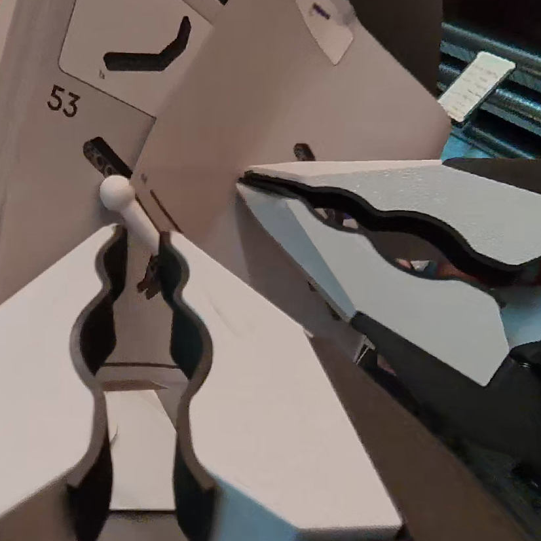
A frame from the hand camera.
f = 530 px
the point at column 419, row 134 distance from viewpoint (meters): 0.281
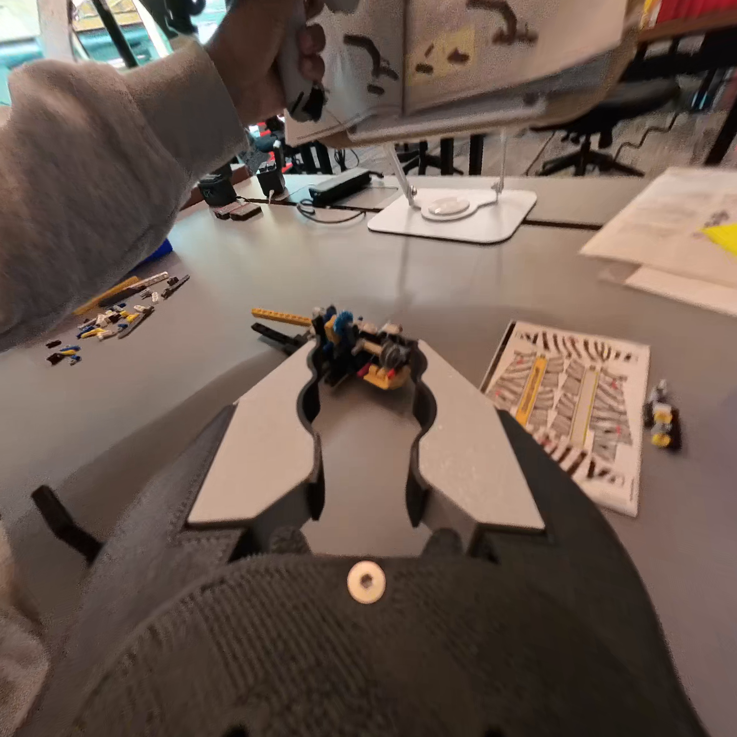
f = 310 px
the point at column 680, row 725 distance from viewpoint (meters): 0.040
